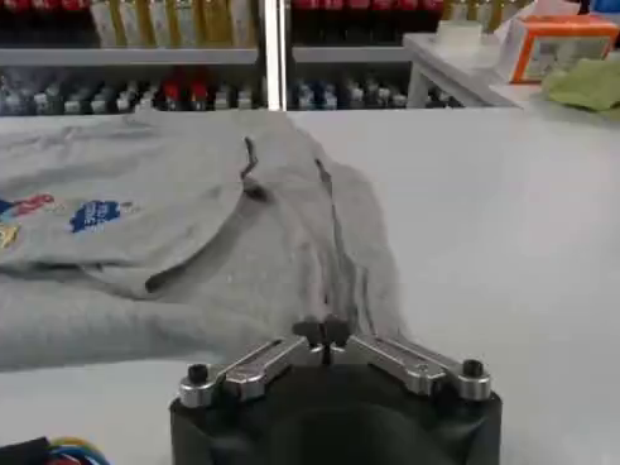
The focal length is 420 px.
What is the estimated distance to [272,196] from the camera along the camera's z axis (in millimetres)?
340

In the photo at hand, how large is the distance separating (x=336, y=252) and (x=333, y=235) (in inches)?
0.79

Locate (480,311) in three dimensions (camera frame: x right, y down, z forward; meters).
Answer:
(0.104, 0.048, 0.253)

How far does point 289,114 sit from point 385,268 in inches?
12.41

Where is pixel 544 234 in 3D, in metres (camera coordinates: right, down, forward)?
(0.185, 0.002, 0.326)

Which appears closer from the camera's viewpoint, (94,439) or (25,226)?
(94,439)

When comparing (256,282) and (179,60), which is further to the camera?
(179,60)

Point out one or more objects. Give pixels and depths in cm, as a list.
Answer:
- T-shirt (155, 240): 29.3 cm

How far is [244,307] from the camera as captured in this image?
0.800 ft

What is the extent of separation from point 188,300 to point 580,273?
264 millimetres

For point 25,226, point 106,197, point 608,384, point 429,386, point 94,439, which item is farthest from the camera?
point 106,197

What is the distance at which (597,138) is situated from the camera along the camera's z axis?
0.495 metres

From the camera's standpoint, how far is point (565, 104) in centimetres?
60.3

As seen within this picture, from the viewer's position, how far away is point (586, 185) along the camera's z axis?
396mm

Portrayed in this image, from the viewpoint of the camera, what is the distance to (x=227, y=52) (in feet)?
3.801

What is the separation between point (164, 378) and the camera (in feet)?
0.673

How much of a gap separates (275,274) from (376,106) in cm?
112.5

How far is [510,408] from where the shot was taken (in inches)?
7.87
